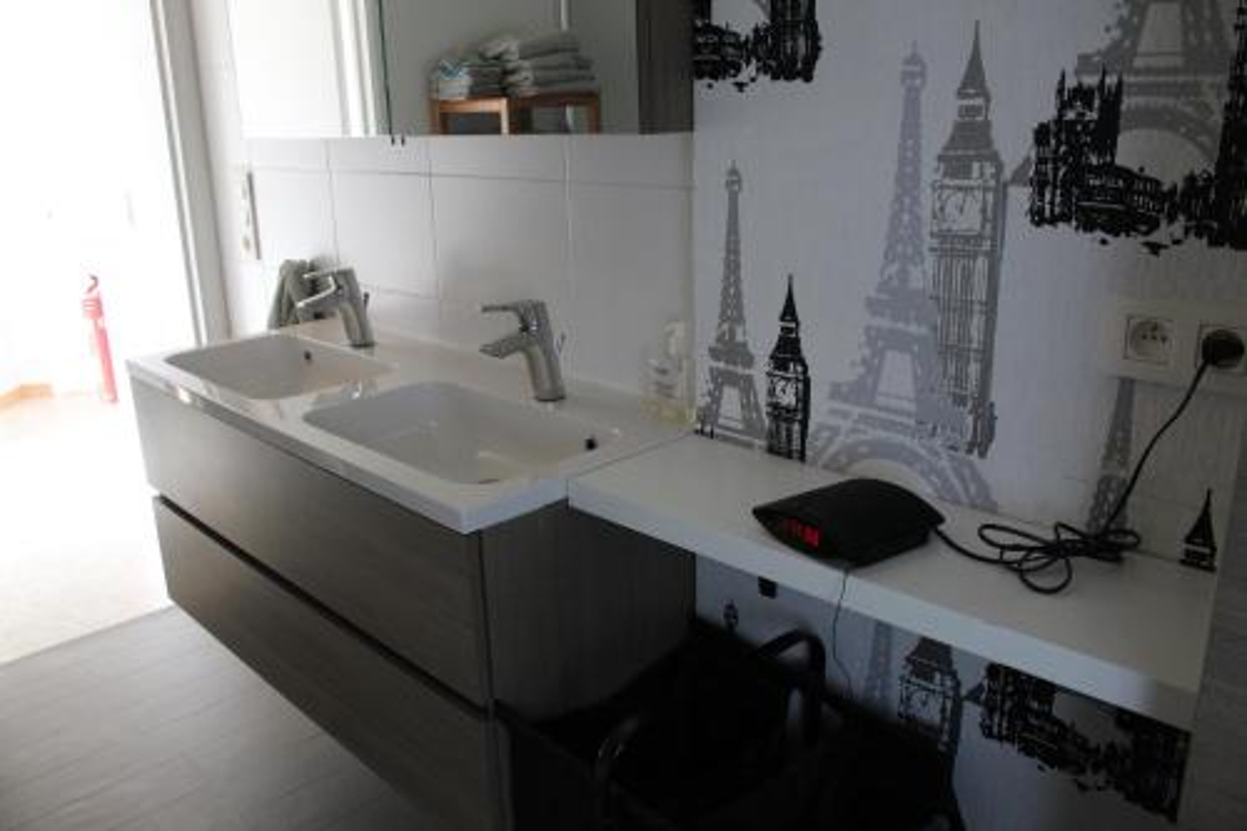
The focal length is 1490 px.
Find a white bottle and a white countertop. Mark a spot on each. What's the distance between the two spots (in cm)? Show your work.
White bottle: at (669, 378), depth: about 255.3 cm
White countertop: at (934, 582), depth: about 194.1 cm
Difference in the image plane: about 43.1 cm
Depth difference = 255.3 - 194.1 = 61.2 cm
Total distance = sqrt(difference in the image plane^2 + depth difference^2) = sqrt(43.1^2 + 61.2^2) = 74.9 cm
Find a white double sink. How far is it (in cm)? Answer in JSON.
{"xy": [402, 410], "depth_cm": 275.5}
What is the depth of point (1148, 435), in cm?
197.0
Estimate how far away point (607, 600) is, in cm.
242.3
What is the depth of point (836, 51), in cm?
213.6
